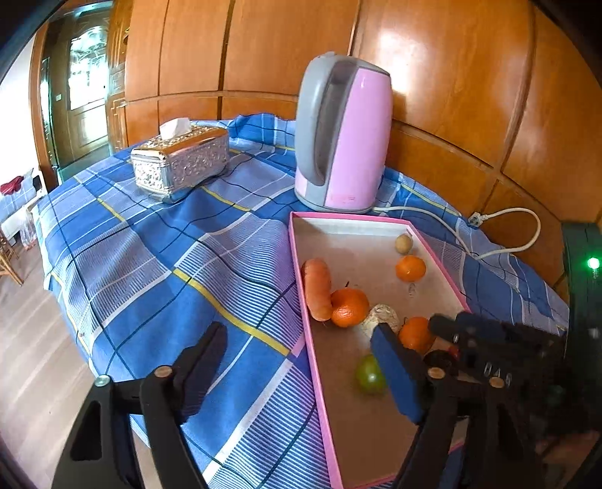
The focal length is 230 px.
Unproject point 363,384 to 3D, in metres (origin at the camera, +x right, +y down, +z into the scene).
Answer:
(0.049, 0.094, 0.155)

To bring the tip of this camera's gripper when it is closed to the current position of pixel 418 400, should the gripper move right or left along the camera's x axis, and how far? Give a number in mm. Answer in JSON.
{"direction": "right", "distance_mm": 39}

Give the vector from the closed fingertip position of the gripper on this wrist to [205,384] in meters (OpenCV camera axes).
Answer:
(-0.034, 0.010, -0.060)

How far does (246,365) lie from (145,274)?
0.529ft

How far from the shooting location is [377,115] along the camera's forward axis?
0.833ft

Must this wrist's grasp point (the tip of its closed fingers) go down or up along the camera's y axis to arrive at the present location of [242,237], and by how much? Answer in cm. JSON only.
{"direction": "up", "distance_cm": 6.7}

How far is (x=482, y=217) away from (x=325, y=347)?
477mm

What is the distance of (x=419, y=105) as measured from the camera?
0.352 m

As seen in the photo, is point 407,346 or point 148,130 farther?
point 148,130

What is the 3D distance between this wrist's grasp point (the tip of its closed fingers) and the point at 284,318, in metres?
0.071

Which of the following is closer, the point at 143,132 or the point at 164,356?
the point at 164,356

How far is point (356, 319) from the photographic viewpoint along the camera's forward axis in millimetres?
189

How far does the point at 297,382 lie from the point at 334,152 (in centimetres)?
27.3

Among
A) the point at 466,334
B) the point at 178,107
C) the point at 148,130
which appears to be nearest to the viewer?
the point at 466,334

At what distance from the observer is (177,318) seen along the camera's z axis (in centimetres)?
19.0

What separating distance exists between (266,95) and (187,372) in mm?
645

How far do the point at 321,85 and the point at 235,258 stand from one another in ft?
0.724

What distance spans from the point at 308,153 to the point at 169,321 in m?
0.235

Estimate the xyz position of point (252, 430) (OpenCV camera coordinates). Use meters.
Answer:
(-0.033, 0.120, 0.131)

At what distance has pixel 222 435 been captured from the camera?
127 millimetres

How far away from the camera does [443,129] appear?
35.6 centimetres

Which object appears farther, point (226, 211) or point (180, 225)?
point (226, 211)

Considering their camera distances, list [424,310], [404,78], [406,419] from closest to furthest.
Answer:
[406,419] < [424,310] < [404,78]

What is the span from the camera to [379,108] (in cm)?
24.8

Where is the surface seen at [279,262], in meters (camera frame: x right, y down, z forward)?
(-0.021, 0.000, 0.252)

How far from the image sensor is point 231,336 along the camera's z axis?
18.8 centimetres

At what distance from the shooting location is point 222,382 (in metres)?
0.156
